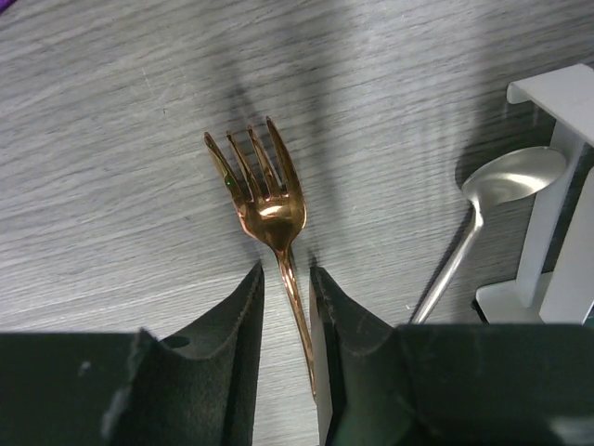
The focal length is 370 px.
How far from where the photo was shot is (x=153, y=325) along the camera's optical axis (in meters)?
0.170

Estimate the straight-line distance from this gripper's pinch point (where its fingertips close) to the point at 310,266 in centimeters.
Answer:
0.9

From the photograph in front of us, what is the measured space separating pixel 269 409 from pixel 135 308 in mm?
131

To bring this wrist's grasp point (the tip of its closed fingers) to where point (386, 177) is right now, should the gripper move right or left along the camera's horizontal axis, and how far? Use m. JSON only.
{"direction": "right", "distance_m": 0.033}

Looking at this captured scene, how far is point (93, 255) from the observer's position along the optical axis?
13.7 cm

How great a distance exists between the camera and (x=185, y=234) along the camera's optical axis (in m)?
0.134

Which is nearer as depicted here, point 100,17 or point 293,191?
point 100,17

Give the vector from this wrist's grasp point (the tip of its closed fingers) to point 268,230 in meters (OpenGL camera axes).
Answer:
(-0.007, 0.016, 0.020)

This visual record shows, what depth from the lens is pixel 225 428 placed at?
0.064 m

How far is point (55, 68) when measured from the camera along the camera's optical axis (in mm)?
93

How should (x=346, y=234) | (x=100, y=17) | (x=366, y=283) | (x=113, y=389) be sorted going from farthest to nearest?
(x=366, y=283) > (x=346, y=234) > (x=100, y=17) > (x=113, y=389)

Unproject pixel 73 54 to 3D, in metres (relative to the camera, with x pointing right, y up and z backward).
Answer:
(-0.056, 0.043, -0.091)

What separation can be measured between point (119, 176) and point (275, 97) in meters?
0.056

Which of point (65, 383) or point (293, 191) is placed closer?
point (65, 383)

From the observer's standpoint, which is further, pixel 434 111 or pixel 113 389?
pixel 434 111

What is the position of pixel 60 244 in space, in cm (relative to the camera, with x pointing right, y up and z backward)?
(-8.7, -0.7, -13.2)

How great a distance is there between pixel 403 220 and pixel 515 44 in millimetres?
65

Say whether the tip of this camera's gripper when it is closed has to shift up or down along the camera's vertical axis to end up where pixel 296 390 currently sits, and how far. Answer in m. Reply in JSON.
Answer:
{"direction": "down", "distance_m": 0.085}

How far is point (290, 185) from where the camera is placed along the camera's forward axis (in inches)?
4.69

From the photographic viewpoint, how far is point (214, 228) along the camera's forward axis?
133mm

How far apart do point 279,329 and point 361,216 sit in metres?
0.078

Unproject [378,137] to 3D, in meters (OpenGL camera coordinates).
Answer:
(0.025, 0.027, -0.113)

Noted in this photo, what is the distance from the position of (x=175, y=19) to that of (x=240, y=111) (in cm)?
2.7

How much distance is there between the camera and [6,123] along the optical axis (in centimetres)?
10.1

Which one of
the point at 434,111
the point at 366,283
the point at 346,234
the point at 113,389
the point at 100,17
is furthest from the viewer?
the point at 366,283

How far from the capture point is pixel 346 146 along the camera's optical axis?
0.375ft

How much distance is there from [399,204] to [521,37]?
0.060 meters
